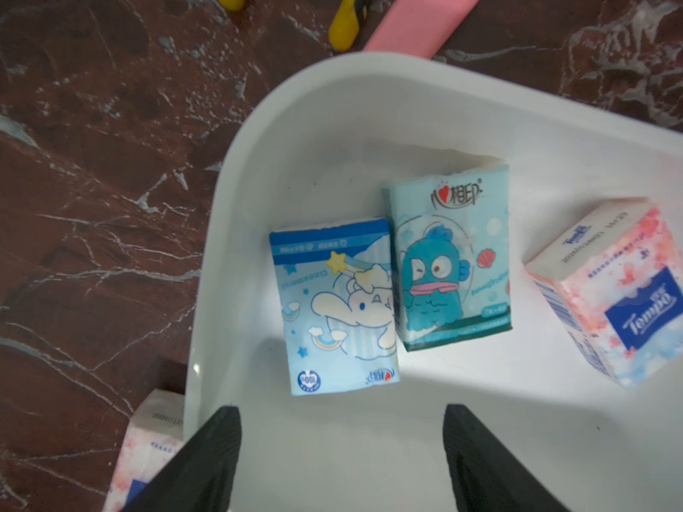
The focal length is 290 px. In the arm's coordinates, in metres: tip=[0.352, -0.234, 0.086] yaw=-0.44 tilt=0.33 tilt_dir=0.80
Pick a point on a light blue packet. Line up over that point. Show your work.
Light blue packet: pixel (336, 309)
Where the gripper would land: (333, 361)
Error right in the picture ~ 0.001 m
Error up in the picture ~ 0.023 m
Picture right, in the arm's axes = (cos(yaw), sin(yaw)) = (cos(-0.44), sin(-0.44)) = (0.905, -0.426)
Picture up, in the arm's axes = (-sin(yaw), cos(yaw)) = (0.426, 0.905)
Move = error right * picture right + error up * picture up = 0.001 * (0.905, -0.426) + 0.023 * (0.426, 0.905) = (0.011, 0.020) m
New position = tip + move = (0.352, -0.234) + (0.011, 0.020) = (0.363, -0.214) m
Length of the move = sqrt(0.011**2 + 0.020**2) = 0.023 m
Lined up already (within 0.02 m)? 0.023 >= 0.02, so no
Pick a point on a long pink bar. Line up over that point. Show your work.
Long pink bar: pixel (414, 23)
Where the gripper would land: (333, 361)
Error right in the picture ~ 0.039 m
Error up in the picture ~ 0.140 m
Picture right, in the arm's axes = (cos(yaw), sin(yaw)) = (cos(-0.44), sin(-0.44)) = (0.905, -0.426)
Picture up, in the arm's axes = (-sin(yaw), cos(yaw)) = (0.426, 0.905)
Move = error right * picture right + error up * picture up = 0.039 * (0.905, -0.426) + 0.140 * (0.426, 0.905) = (0.095, 0.110) m
New position = tip + move = (0.352, -0.234) + (0.095, 0.110) = (0.447, -0.124) m
Length of the move = sqrt(0.095**2 + 0.110**2) = 0.145 m
Lined up already (within 0.02 m)? 0.145 >= 0.02, so no
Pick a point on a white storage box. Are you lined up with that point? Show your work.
White storage box: pixel (331, 74)
Where the gripper would land: (333, 361)
Error right in the picture ~ -0.002 m
Error up in the picture ~ 0.098 m
Picture right, in the arm's axes = (cos(yaw), sin(yaw)) = (cos(-0.44), sin(-0.44)) = (0.905, -0.426)
Picture up, in the arm's axes = (-sin(yaw), cos(yaw)) = (0.426, 0.905)
Move = error right * picture right + error up * picture up = -0.002 * (0.905, -0.426) + 0.098 * (0.426, 0.905) = (0.040, 0.090) m
New position = tip + move = (0.352, -0.234) + (0.040, 0.090) = (0.392, -0.144) m
Length of the move = sqrt(0.040**2 + 0.090**2) = 0.098 m
Lined up (within 0.02 m)? 0.098 >= 0.02, so no
